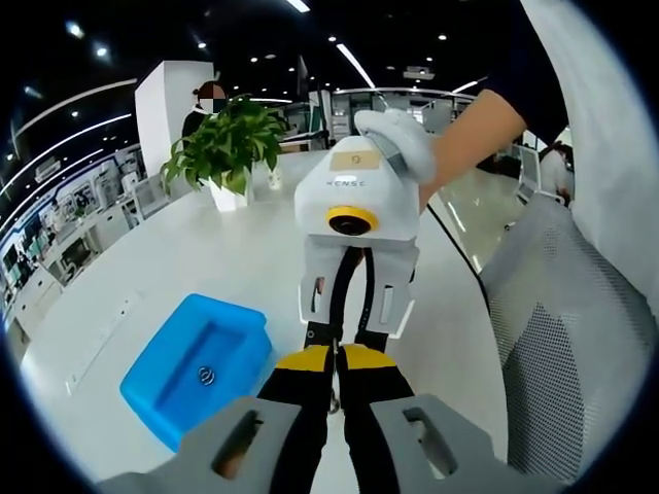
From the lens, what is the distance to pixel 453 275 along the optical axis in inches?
11.50

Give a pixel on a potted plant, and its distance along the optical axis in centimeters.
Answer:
(227,145), 42.1 centimeters

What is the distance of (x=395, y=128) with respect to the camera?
0.328 feet

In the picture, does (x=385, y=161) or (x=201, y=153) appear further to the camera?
(x=201, y=153)

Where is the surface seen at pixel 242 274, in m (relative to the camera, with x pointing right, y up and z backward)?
(-0.154, -0.045, -0.342)

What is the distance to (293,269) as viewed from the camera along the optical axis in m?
0.344

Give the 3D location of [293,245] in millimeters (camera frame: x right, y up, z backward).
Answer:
(-75, 4, -407)

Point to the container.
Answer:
(165,392)

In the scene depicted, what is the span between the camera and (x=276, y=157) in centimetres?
59.7

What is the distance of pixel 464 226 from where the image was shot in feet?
6.613

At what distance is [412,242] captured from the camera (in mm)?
135

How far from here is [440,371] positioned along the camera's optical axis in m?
0.174

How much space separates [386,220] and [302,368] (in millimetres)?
83

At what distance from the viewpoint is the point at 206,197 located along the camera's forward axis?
2.726 feet

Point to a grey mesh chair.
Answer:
[577,340]

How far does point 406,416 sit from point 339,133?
624.1cm

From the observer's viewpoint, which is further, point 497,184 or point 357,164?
point 497,184

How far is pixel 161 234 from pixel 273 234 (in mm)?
447

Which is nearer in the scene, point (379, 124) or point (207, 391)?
point (379, 124)

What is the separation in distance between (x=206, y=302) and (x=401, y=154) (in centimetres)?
24.7
